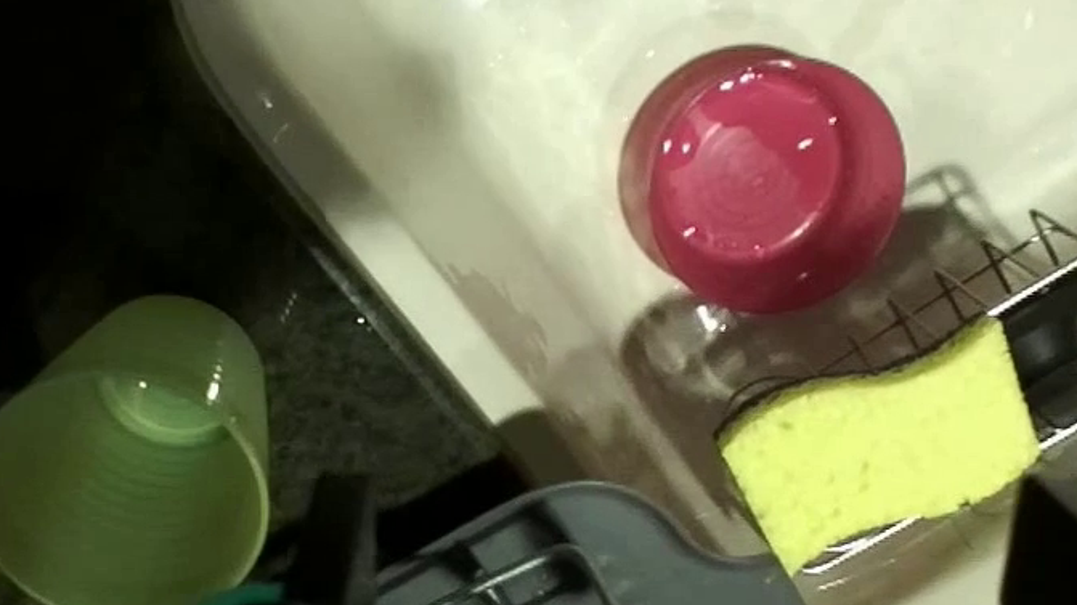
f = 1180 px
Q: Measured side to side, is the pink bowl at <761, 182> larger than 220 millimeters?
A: no
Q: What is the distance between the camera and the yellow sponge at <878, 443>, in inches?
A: 18 inches
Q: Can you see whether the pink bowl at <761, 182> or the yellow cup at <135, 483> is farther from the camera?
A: the pink bowl
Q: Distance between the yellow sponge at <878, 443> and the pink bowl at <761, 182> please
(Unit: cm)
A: 17 centimeters
